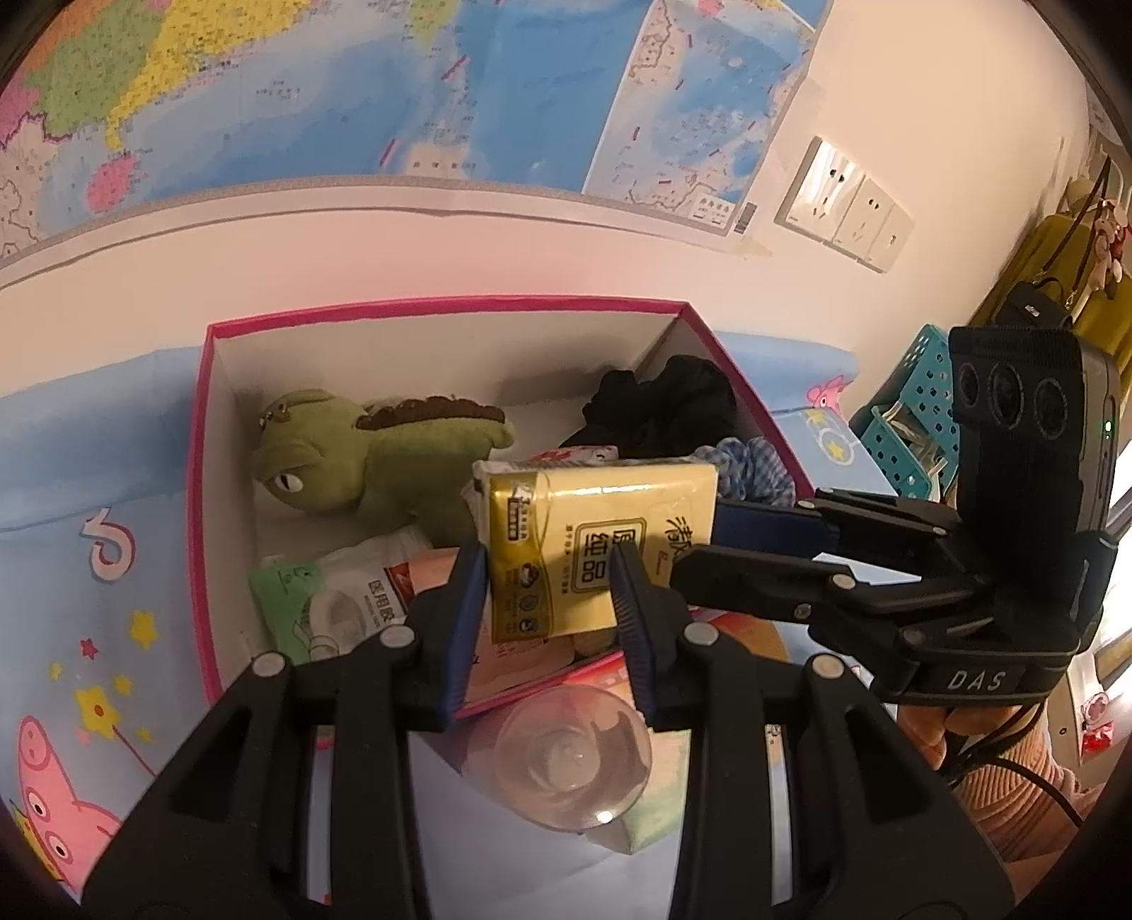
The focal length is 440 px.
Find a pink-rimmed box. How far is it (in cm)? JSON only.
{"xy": [528, 356], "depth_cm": 26.0}
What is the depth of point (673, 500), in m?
0.129
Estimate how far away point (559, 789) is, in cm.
8.4
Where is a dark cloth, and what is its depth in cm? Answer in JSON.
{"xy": [673, 413], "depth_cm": 24.6}
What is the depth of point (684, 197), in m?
0.251
